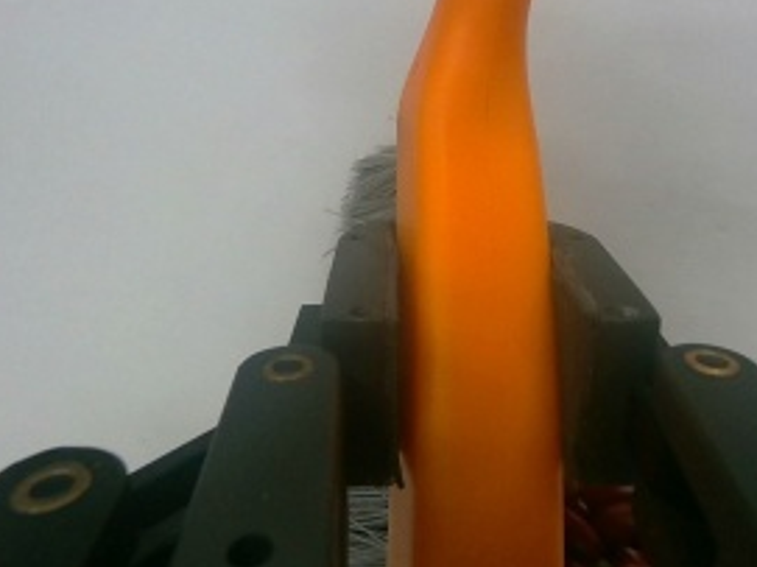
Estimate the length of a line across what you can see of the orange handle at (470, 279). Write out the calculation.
Actual span ≈ 2.3 cm
Edges: (400, 279), (551, 279)
Apparent span = 551 - 400 = 151 px
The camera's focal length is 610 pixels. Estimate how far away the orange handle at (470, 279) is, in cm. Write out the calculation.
Distance = focal length · actual span / apparent span = 610 · 2.3 / 151 = 9.3 cm
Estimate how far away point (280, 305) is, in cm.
16.0
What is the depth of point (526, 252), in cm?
9.2
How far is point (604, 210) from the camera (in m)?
0.150
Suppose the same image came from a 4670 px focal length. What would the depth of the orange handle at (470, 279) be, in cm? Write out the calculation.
Distance = focal length · actual span / apparent span = 4670 · 2.3 / 151 = 71.1 cm
